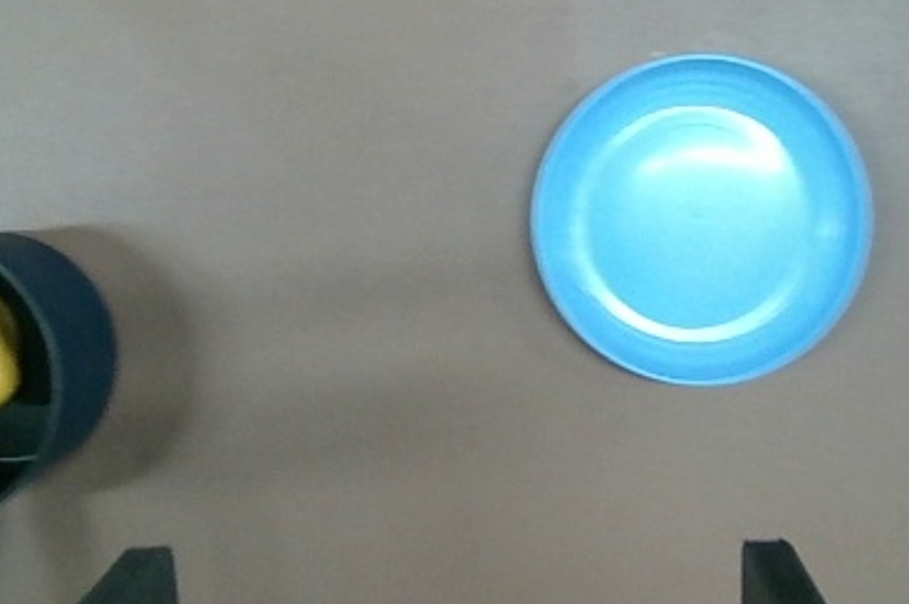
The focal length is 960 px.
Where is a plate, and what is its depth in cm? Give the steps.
Pixel: (702, 224)
Edges: (531, 220), (870, 220)
Size in the image = 870 - 531 = 339 px
True size: about 20.0 cm
Distance = focal length * true size / size in the image = 960 * 20.0 / 339 = 56.6 cm
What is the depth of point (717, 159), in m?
0.58
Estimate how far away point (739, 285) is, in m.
0.58
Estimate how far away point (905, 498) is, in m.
0.59
